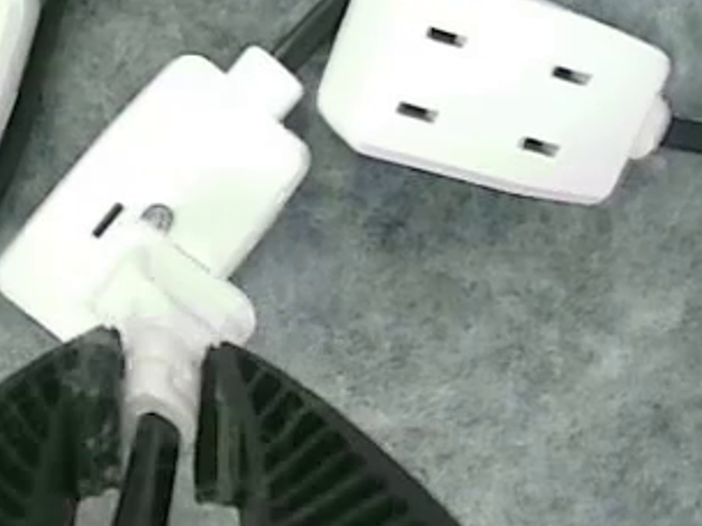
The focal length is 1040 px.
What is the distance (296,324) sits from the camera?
0.19m

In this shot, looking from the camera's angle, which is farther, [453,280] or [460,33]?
[453,280]

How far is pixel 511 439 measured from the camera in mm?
206

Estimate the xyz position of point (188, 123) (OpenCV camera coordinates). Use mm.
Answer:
(-25, -22, 160)

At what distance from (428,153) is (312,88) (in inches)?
1.07

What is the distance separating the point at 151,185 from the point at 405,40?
4.5 centimetres

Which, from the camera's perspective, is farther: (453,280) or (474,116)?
(453,280)

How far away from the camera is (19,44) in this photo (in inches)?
6.19

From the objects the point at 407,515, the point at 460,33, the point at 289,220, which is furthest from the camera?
the point at 289,220

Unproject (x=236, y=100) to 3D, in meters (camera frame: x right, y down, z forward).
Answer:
(-0.018, -0.026, 0.161)

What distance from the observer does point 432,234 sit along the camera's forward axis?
0.19 meters

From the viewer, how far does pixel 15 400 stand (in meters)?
0.12

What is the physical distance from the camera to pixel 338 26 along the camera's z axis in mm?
177

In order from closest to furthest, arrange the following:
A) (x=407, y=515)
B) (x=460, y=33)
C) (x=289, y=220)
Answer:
(x=407, y=515) → (x=460, y=33) → (x=289, y=220)

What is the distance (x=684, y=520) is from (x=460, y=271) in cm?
7.0

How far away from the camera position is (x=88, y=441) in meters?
0.12

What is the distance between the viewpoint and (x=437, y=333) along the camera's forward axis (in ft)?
0.65

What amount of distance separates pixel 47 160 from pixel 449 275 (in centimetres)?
7.5

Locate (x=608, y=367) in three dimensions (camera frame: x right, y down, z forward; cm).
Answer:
(4.8, 1.9, 20.4)

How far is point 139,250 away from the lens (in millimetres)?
164

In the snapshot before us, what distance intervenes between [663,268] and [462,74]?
0.06 metres

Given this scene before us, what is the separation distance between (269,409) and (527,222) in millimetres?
84

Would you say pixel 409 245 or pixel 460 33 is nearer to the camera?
pixel 460 33
